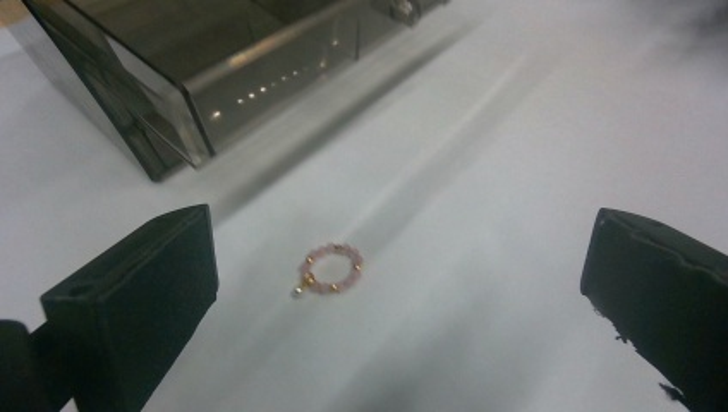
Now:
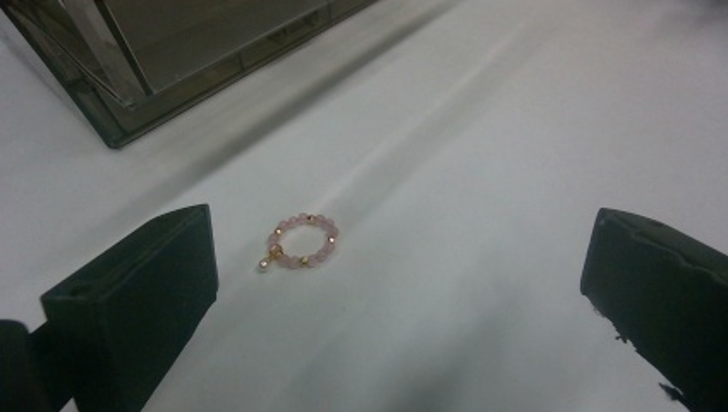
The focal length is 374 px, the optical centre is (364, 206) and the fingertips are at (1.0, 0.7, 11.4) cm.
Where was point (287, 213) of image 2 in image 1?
[316, 243]
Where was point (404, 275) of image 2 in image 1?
[422, 298]
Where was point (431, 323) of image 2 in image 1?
[447, 340]
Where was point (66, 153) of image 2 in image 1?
[113, 185]
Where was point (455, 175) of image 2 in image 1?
[467, 203]
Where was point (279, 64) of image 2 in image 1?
[304, 100]
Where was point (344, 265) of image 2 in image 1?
[369, 290]
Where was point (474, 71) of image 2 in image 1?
[481, 103]
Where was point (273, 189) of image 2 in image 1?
[303, 220]
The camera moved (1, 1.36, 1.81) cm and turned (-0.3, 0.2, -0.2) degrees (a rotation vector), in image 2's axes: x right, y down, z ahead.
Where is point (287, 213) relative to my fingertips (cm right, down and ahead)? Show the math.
Match in image 1: (316, 243)
Lens distortion: small
Corrected for the turn = (316, 243) rotated by (0.3, -0.2, 0.2) degrees = (315, 241)
Parallax in x = 315 − 287 = 28 px
Pixels from centre = 315 − 364 = -49 px
Depth = (focal length × move right − pixels from centre × move ahead) / parallax = (374 × 1 − (-49) × 1.81) / 28 = (374 − (-88.69)) / 28 = 462.69 / 28 = 16.5 cm
Right of the camera = (x − centre x) × depth / focal length = (287 − 364) × 16.5 / 374 = -3.4 cm
Down from the camera = (y − centre y) × depth / focal length = (213 − 206) × 16.5 / 374 = 0.3 cm
Offset = (right, down, depth) − fingertips = (-3.4, 0.3, 16.5) − (1.0, 0.7, 11.4) = (-4.4, -0.4, 5.1) cm
Would the fingertips close on that exact spot? no
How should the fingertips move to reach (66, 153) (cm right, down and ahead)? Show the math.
Match in image 1: (113, 185)
Lens distortion: small
Corrected for the turn = (113, 185) rotated by (0.3, -0.2, 0.2) degrees = (111, 182)
Parallax in x = 111 − 66 = 45 px
Pixels from centre = 111 − 364 = -253 px
Depth = (focal length × move right − pixels from centre × move ahead) / parallax = (374 × 1 − (-253) × 1.81) / 45 = (374 − (-457.93)) / 45 = 831.93 / 45 = 18.5 cm
Right of the camera ≈ -14.9 cm
Down from the camera ≈ -2.6 cm
Offset = (right, down, depth) − fingertips = (-14.9, -2.6, 18.5) − (1.0, 0.7, 11.4) = (-15.9, -3.3, 7.1) cm
Would the fingertips close on that exact spot? no
